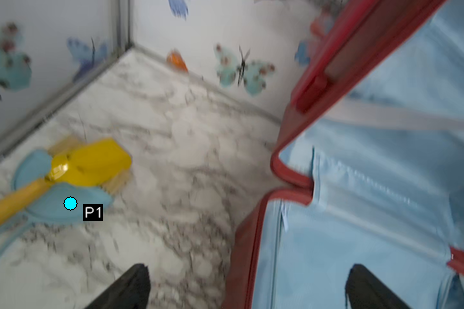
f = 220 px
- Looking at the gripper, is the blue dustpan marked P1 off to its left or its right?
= left
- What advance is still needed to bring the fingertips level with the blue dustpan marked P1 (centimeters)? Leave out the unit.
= 15.7
